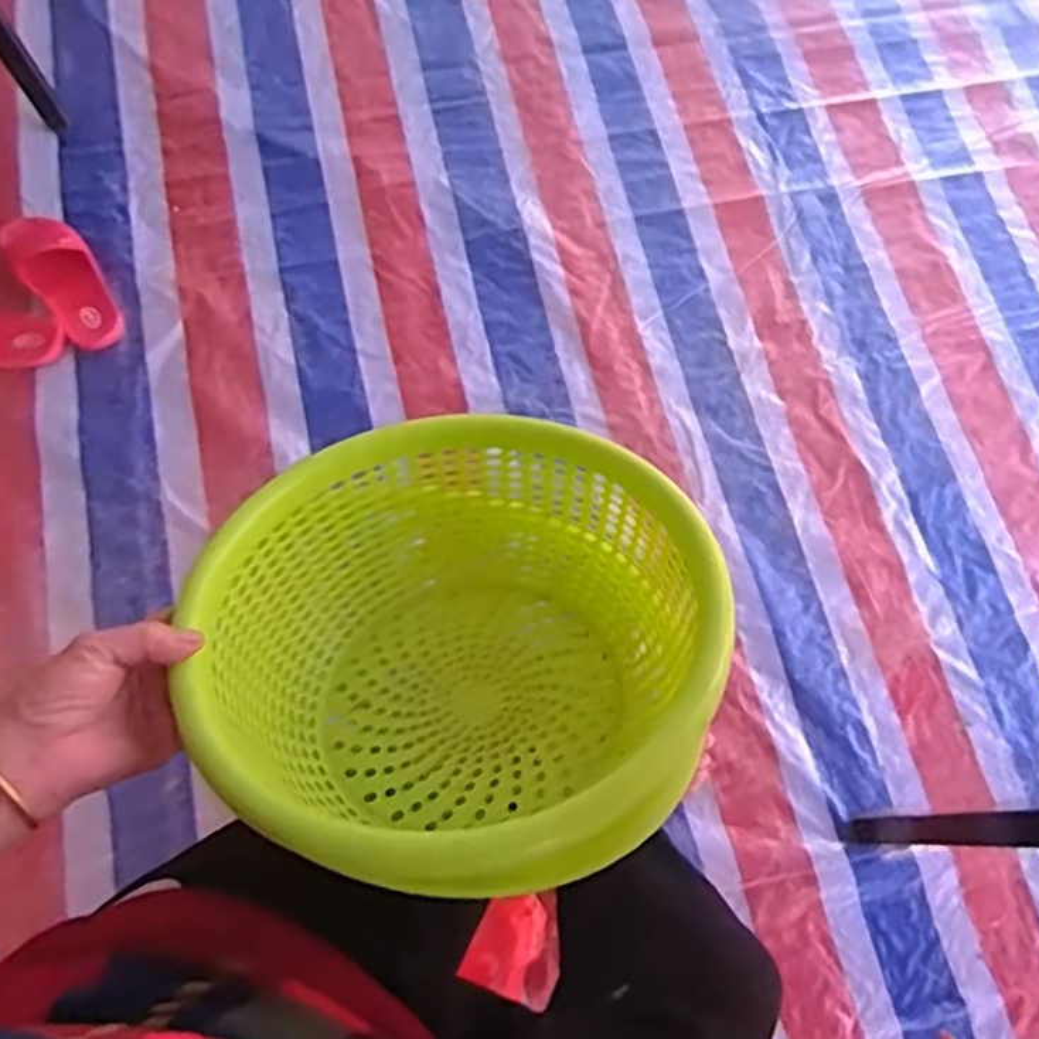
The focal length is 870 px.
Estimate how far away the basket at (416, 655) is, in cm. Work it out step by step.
Endpoints: (172, 669), (730, 669)
Physical span ≈ 35.7 cm
Span in pixels = 730 − 172 = 558 px
Depth = focal length × physical span / span in pixels = 870 × 35.7 / 558 = 55.7 cm
